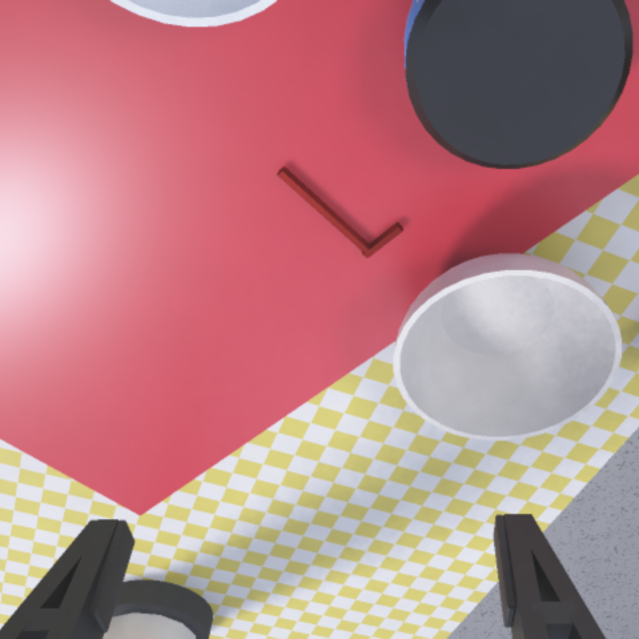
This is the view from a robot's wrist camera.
What distance along the pointing axis separates the jaws from the surface at column 177, row 342 (cm)? Number only.
=> 22.3
How far do I need to slide sideways to line up with the can (cm)? Number only. Use signs: + is right.
=> 6.0
Teleop check — nudging the hand 9.7 centimeters forward, would it still be short of the bowl seen at column 506, row 348? Return a boolean.
=> true
For alignment with the surface at column 177, row 342, would you move the gripper left or right?
=> left
Where's the bowl seen at column 506, row 348 relative to the claw, left or right?
=> right
What is the fingertip distance to the hex key (cm)? Number only.
=> 23.5
how far forward along the gripper's pointing direction is the can relative to the finger tips
I need it in cm. Number only.
=> 19.3
